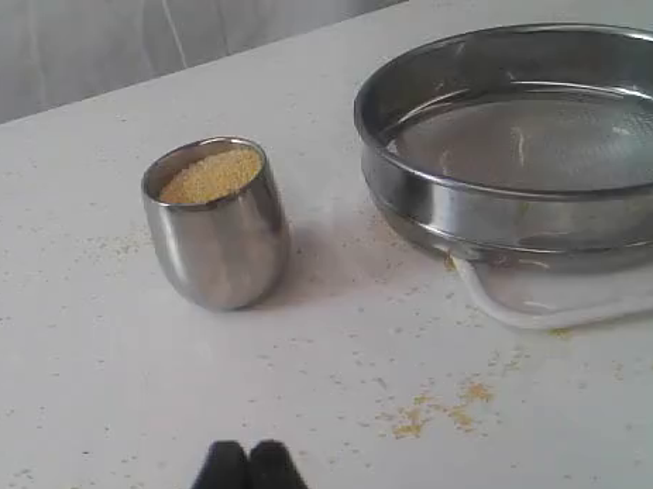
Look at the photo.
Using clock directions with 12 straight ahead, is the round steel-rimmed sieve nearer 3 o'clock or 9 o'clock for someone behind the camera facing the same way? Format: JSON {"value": "3 o'clock"}
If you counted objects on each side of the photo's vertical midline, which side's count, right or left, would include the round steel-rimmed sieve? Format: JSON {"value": "right"}
